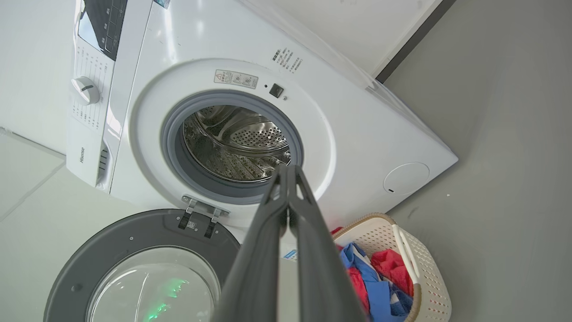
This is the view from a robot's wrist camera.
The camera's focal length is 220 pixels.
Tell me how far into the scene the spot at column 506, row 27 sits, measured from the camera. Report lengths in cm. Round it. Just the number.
58
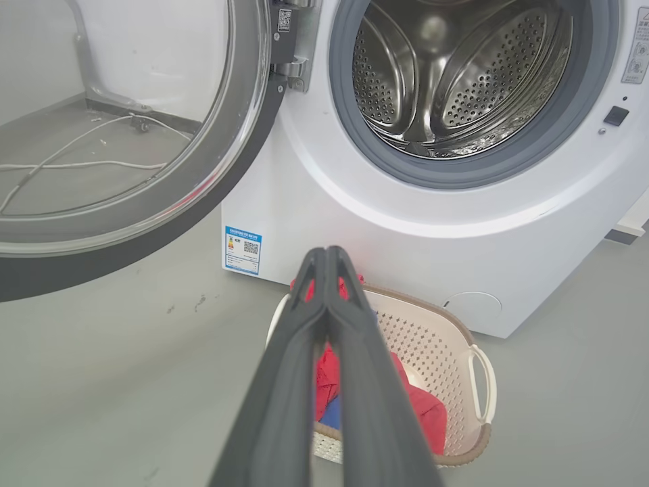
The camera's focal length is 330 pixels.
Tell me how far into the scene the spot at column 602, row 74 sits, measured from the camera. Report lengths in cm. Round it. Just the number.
37
